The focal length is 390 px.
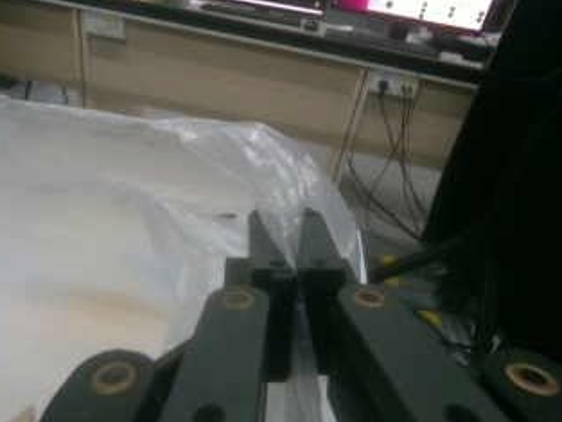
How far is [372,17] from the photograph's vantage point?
1.723m

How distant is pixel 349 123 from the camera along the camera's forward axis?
1.704 meters

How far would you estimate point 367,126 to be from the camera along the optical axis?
1690 millimetres

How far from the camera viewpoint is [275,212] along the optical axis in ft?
0.399

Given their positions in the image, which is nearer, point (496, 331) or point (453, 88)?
point (496, 331)

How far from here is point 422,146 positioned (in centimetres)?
167.1

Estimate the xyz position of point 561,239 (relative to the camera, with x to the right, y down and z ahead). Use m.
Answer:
(0.763, 0.078, 1.131)

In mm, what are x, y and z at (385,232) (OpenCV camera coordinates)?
(471, 98, 1831)

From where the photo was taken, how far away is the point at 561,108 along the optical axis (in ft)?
3.518

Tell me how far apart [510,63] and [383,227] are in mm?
895

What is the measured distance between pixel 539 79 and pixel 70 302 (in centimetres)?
125.2

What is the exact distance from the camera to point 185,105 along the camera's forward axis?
5.756 ft

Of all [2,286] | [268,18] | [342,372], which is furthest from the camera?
[268,18]

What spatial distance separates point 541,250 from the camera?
1192mm

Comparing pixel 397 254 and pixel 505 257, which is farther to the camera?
pixel 397 254

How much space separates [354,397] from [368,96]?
1.671m

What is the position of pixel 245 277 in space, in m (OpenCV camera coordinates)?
(-0.008, 0.015, 0.088)

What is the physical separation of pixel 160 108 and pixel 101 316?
161.6 cm

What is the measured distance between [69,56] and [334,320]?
6.505 feet

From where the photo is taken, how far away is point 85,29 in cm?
158.3

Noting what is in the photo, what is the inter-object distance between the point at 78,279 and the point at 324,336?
0.333 meters

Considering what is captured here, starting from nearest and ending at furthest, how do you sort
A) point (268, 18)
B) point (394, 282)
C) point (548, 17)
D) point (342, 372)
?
point (342, 372), point (548, 17), point (394, 282), point (268, 18)
